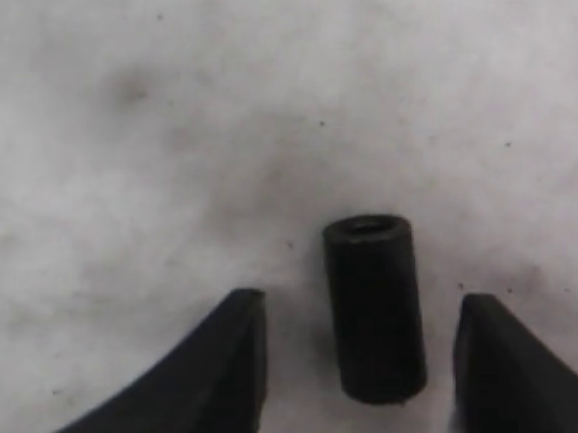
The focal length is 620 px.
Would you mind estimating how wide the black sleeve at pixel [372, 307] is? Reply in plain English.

In reality, the black sleeve at pixel [372, 307] is 1.6 centimetres wide.

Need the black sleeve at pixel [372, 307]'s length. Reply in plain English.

The object referred to as the black sleeve at pixel [372, 307] is roughly 3.5 centimetres long.

